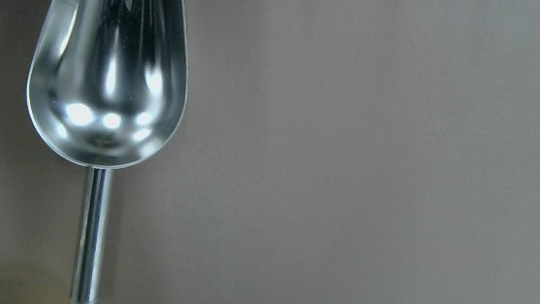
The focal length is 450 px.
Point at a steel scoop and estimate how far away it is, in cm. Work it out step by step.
Pixel: (108, 83)
Endpoints: (27, 103), (167, 138)
Span in the image = sqrt((167 - 27)^2 + (138 - 103)^2) = 144 px
Actual span: about 8.8 cm
Distance = focal length * actual span / span in the image = 450 * 8.8 / 144 = 27.5 cm
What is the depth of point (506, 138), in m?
0.372
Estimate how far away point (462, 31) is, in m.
0.346
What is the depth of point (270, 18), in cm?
32.5
